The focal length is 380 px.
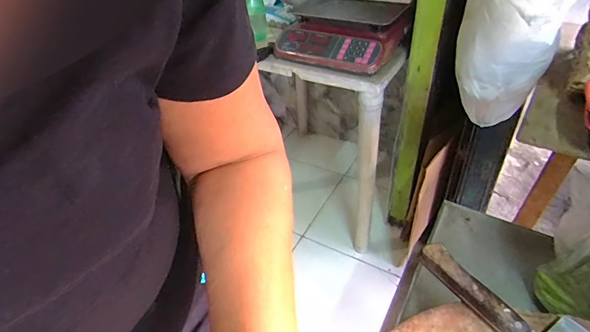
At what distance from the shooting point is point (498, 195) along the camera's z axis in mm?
1644

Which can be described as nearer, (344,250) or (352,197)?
(344,250)

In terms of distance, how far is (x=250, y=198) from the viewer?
11.35 inches

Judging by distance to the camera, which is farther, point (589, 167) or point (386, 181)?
point (386, 181)

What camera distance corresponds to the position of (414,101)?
3.682ft

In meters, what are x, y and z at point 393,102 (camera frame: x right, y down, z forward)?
(0.415, -0.269, 1.582)

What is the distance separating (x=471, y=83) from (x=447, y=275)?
1.537ft

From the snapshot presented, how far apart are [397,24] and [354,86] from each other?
25.1 cm

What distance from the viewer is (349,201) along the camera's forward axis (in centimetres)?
158.2

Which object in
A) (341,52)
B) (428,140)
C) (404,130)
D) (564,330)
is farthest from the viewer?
(404,130)

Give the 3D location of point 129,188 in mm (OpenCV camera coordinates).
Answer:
(-81, 11, 190)

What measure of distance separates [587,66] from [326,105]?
4.008 ft

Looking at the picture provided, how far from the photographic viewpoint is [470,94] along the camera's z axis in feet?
2.556

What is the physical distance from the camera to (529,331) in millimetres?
400

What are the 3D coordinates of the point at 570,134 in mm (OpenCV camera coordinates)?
(457, -53, 620)

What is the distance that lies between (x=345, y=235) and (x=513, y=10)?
0.976m

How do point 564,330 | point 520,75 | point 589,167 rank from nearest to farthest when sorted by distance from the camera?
point 564,330 < point 589,167 < point 520,75

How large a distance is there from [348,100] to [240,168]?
1.440 metres

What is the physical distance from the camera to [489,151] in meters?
1.090

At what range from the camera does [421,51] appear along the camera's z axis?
102.5cm

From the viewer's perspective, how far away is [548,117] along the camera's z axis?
686mm

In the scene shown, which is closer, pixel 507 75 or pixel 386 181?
pixel 507 75

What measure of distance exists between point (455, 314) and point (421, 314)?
3.9 centimetres
